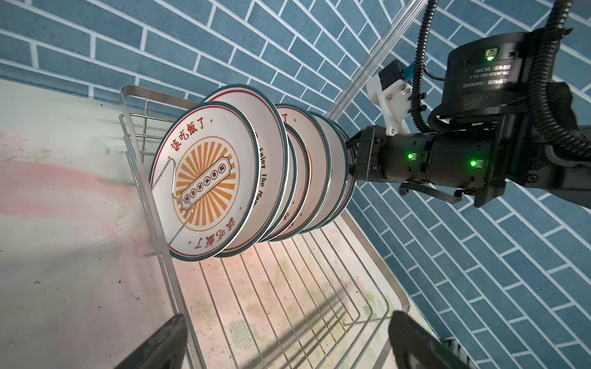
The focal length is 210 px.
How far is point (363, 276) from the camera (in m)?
0.50
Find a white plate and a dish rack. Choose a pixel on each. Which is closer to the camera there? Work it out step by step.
White plate: pixel (210, 142), depth ≈ 26.5 cm
Dish rack: pixel (298, 290), depth ≈ 36.2 cm
Depths: 26.5 < 36.2
Closer: white plate
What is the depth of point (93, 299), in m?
0.21
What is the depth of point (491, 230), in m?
0.51
